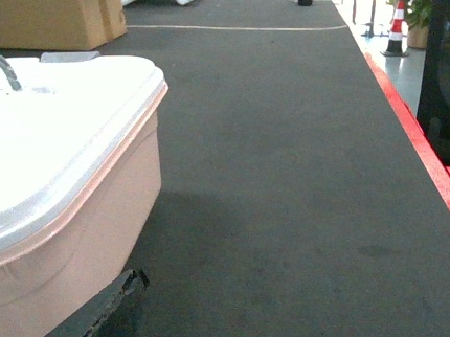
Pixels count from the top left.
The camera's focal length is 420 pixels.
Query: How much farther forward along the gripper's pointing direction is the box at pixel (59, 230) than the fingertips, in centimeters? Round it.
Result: 12 centimeters
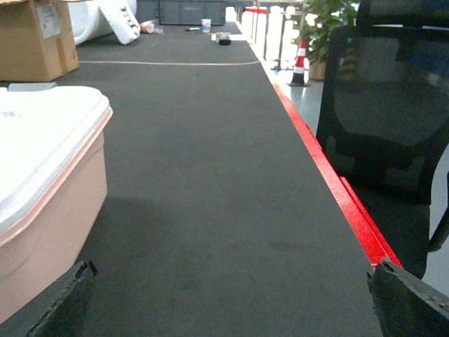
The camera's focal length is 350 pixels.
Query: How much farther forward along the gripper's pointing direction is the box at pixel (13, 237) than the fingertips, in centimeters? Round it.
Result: 11 centimeters
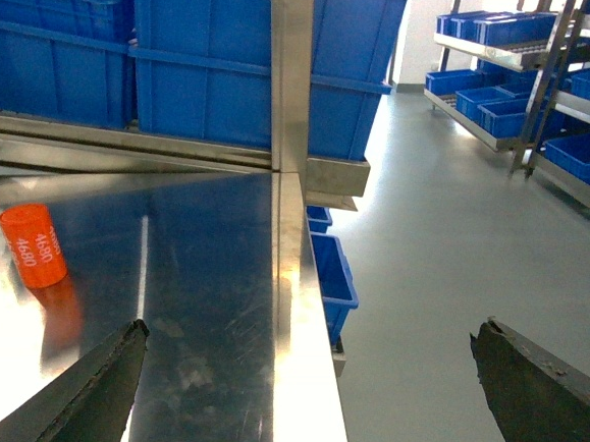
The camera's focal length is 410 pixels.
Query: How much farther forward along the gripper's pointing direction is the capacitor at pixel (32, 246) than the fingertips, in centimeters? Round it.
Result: 29 centimeters
